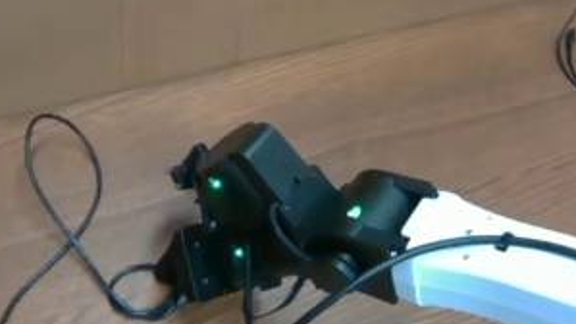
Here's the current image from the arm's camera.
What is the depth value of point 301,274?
45.7 cm
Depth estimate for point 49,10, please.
62.0 cm
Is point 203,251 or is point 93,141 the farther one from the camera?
point 93,141
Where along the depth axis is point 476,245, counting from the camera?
38.6 cm
